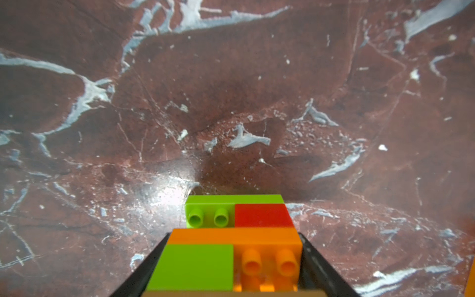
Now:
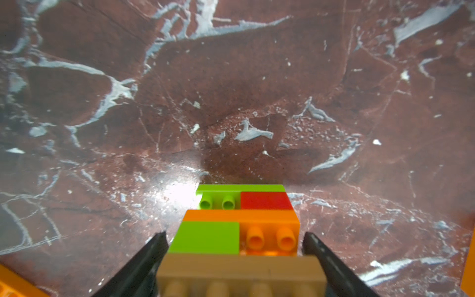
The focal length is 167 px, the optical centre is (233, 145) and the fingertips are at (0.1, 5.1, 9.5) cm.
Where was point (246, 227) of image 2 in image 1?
[241, 249]
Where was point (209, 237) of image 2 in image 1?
[198, 268]
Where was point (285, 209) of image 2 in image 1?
[285, 226]
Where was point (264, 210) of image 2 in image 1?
[262, 229]
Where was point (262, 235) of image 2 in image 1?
[260, 259]
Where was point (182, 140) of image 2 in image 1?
[169, 147]
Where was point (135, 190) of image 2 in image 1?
[116, 203]
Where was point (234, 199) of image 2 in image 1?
[227, 212]
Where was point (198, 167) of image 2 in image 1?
[187, 178]
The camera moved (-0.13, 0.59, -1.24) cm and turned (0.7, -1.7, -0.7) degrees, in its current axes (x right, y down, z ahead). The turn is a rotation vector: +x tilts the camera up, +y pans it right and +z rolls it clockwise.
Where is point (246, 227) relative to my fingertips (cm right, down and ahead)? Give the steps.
Match in image 1: (241, 249)
Lens distortion: small
With the camera's turn undone = (241, 249) rotated by (-0.7, 1.7, 0.7) degrees = (245, 252)
Disparity in y = 252 − 227 = 25 px
Pixels from centre = 252 − 145 = 107 px
Depth = (focal length × move down − pixels from centre × move ahead) / disparity = (167 × 0.59 − 107 × (-1.24)) / 25 = (98.53 − (-132.68)) / 25 = 231.21 / 25 = 9.2 cm
Right of the camera ≈ 0.7 cm
Down from the camera ≈ 4.2 cm
From the fingertips = (right, down, depth) − fingertips = (0.7, 4.2, 9.2) − (0.1, 5.1, 9.5) = (0.6, -0.9, -0.3) cm
If I closed now, would that point be between the fingertips? yes
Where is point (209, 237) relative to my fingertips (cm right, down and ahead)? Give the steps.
Match in image 1: (198, 268)
Lens distortion: small
With the camera's turn undone = (198, 268) rotated by (-0.7, 1.7, 0.7) degrees = (201, 270)
Disparity in y = 270 − 237 = 33 px
Pixels from centre = 270 − 145 = 125 px
Depth = (focal length × move down − pixels from centre × move ahead) / disparity = (167 × 0.59 − 125 × (-1.24)) / 33 = (98.53 − (-155)) / 33 = 253.53 / 33 = 7.7 cm
Right of the camera ≈ -1.1 cm
Down from the camera ≈ 3.9 cm
From the fingertips = (right, down, depth) − fingertips = (-1.1, 3.9, 7.7) − (0.1, 5.1, 9.5) = (-1.2, -1.2, -1.8) cm
If I closed now, would that point be between the fingertips? no
